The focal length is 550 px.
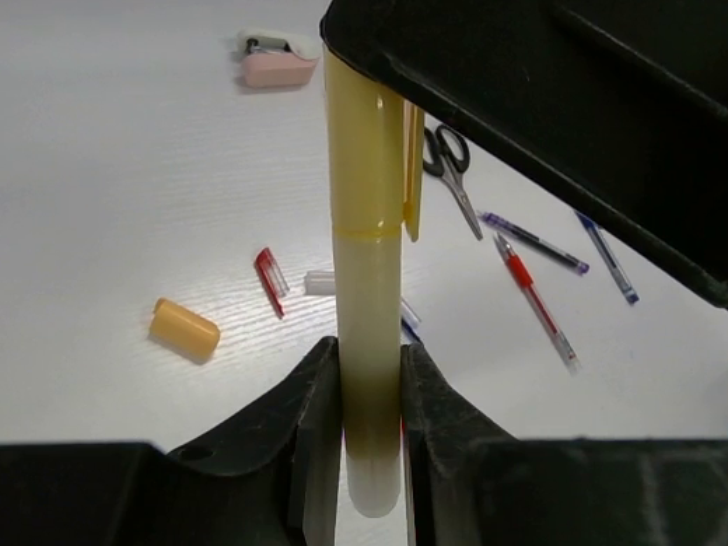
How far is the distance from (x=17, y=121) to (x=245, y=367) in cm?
21.7

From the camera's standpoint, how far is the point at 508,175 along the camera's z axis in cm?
51.5

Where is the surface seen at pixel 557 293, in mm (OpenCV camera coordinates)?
(173, 18, 478)

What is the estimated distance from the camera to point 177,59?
16.97 inches

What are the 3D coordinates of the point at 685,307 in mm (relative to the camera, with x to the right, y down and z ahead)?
(326, 35, 534)

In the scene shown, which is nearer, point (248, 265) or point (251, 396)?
point (251, 396)

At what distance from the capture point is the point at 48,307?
0.33 meters

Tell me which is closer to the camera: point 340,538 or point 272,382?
point 340,538

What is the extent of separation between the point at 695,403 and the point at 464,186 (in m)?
0.29

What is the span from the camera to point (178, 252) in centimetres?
36.8

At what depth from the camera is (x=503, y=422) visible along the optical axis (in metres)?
0.40

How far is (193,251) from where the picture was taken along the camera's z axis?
0.37m

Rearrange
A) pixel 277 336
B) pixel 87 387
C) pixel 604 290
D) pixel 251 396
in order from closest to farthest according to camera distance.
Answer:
pixel 87 387
pixel 251 396
pixel 277 336
pixel 604 290

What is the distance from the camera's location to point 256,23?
47.6 cm

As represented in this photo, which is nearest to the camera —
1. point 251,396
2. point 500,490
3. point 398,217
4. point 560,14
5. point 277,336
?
point 500,490

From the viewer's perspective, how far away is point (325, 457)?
0.236ft

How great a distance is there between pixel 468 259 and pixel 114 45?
315 millimetres

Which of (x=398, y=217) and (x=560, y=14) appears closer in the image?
(x=560, y=14)

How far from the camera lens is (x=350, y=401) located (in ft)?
0.34

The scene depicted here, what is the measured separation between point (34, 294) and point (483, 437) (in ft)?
1.06

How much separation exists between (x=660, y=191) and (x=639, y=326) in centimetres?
47.5

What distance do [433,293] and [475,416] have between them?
34.3 cm

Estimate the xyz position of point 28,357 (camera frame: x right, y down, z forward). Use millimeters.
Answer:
(-186, 47, 312)
